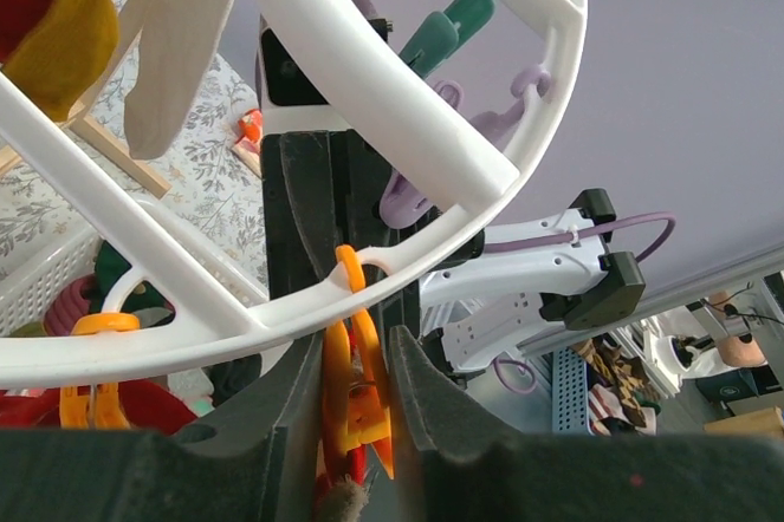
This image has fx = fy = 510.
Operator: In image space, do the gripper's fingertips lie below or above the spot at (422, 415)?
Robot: The gripper's fingertips appear above the spot at (422, 415) in the picture.
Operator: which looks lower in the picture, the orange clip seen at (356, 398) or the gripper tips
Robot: In the picture, the orange clip seen at (356, 398) appears lower than the gripper tips.
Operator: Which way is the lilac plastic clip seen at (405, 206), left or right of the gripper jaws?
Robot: Right, as far as I can tell.
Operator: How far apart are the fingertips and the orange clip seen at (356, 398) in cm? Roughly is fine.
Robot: Distance is 2 centimeters.
